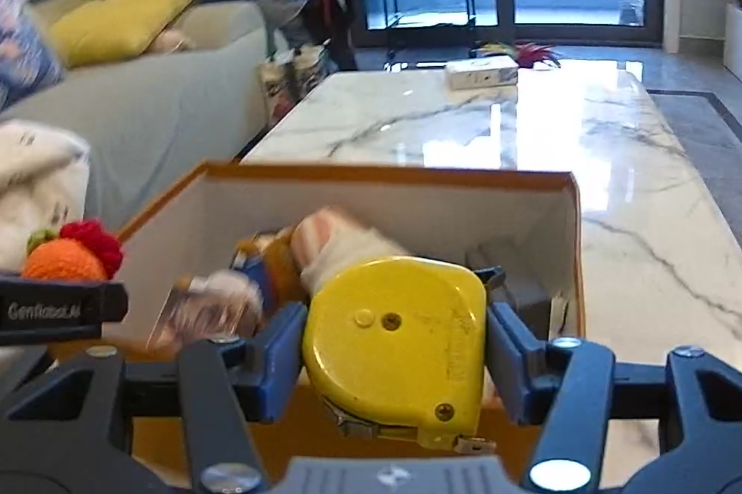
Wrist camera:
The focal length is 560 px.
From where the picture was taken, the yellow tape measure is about 4.3 in away.
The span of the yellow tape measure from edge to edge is 1.5 in.
